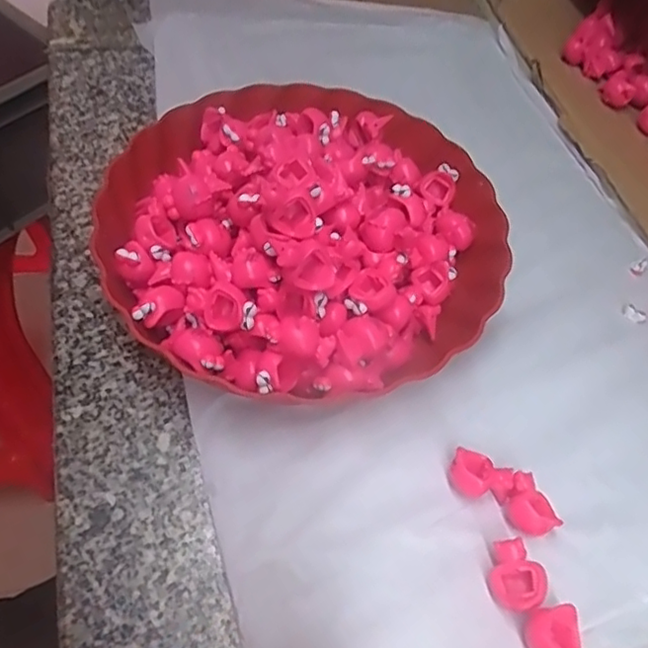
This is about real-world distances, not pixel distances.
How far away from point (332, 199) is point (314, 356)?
0.09 m

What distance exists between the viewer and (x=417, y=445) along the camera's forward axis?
1.116 feet

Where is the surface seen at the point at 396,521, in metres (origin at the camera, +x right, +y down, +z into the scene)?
(0.038, 0.102, 0.317)

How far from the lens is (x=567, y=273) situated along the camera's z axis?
42.5 centimetres

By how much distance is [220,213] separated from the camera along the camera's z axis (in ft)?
1.19

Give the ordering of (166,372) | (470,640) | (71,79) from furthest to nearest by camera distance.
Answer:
(71,79) → (166,372) → (470,640)

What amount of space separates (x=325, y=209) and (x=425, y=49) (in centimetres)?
29.4

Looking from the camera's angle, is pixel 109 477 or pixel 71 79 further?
pixel 71 79

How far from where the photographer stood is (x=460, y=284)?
0.39 meters

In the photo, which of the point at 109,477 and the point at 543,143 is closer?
the point at 109,477

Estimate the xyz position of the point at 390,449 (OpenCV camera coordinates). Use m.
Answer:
(0.037, 0.069, 0.337)

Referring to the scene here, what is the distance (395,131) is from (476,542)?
275 millimetres

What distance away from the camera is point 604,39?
0.55 metres

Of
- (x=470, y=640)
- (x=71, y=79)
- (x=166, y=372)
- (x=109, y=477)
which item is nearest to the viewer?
(x=470, y=640)

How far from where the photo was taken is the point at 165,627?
11.43 inches

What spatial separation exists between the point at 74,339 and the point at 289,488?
0.526 feet

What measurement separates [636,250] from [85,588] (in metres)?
0.42

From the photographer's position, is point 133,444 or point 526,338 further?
point 526,338

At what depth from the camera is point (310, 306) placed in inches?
12.65

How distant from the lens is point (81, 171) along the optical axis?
44.2 centimetres

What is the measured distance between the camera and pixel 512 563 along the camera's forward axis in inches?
11.60

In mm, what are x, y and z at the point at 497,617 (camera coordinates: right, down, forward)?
(83, 142, 294)

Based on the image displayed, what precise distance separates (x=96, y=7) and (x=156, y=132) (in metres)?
0.23
